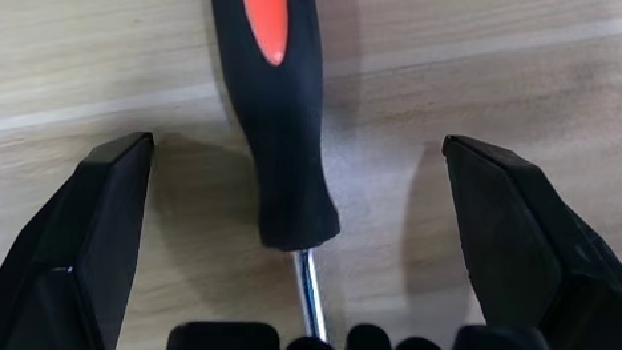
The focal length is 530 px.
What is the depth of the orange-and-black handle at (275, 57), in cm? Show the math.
Actual size ≈ 2.4 cm
Endpoints: (221, 66), (320, 50)
Apparent size = √((320 - 221)² + (66 - 50)²) = 100 px
Depth = focal length · actual size / apparent size = 530 · 2.4 / 100 = 12.7 cm
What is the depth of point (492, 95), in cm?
13.3
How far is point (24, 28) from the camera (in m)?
0.130
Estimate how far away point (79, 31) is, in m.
0.131
